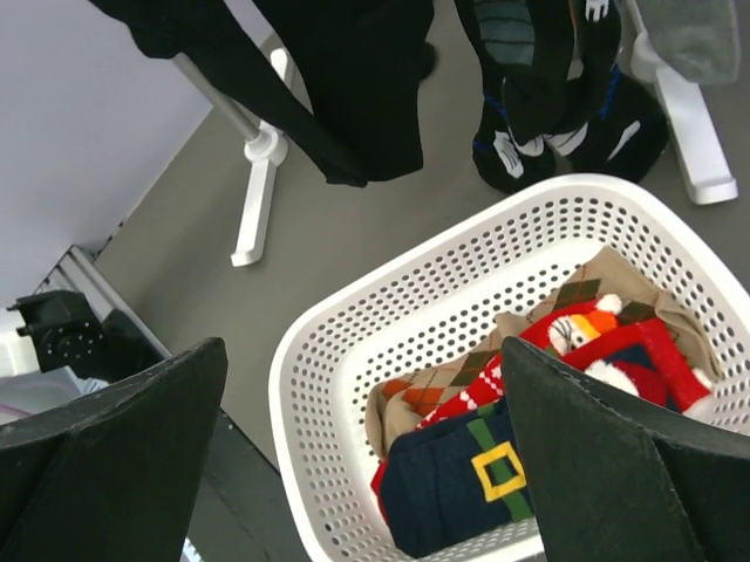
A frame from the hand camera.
- the white perforated plastic basket at <423, 309> sideways distance from gripper: right: 53 mm
- the white perforated plastic basket at <423, 309> forward distance from tips along the tool axis: 197 mm
